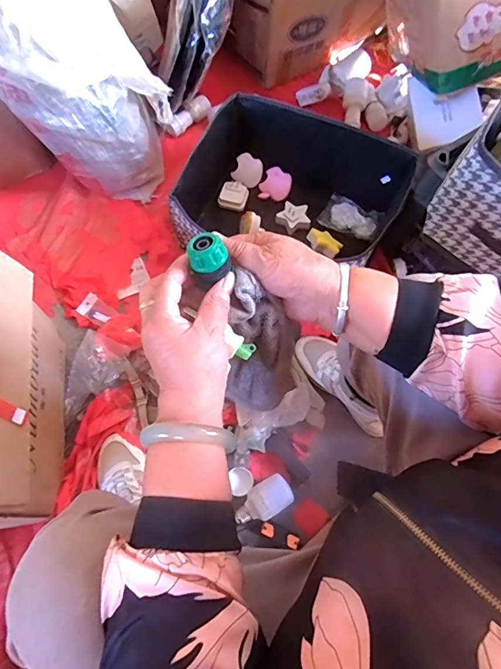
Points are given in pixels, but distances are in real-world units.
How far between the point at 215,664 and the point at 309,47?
1321mm

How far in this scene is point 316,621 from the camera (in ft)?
0.829

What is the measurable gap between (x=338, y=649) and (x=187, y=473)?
0.139 metres

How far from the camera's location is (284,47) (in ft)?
3.527

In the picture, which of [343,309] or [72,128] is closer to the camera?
[343,309]

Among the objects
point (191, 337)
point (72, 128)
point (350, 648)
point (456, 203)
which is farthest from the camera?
point (72, 128)

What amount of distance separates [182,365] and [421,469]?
0.183 m

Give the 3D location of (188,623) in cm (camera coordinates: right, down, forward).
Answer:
(-3.8, 17.8, 25.7)

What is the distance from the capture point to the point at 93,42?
2.389 feet

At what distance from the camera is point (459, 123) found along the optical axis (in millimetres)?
923

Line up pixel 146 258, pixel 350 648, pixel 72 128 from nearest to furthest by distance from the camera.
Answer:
pixel 350 648 < pixel 72 128 < pixel 146 258

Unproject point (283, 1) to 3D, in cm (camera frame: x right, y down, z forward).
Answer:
(7.6, -76.9, 96.2)

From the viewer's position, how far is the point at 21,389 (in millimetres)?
594

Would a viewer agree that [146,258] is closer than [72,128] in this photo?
No

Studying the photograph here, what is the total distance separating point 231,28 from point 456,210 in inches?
33.62

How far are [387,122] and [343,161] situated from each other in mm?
288

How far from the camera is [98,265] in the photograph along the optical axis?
2.952 ft

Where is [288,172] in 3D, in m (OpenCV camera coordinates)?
(0.090, -0.385, 0.991)

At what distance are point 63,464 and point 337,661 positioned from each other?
0.656 meters

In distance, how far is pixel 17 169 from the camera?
99.4 centimetres

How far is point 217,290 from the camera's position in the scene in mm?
338

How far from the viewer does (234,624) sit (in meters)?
0.275

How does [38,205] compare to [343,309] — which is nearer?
[343,309]
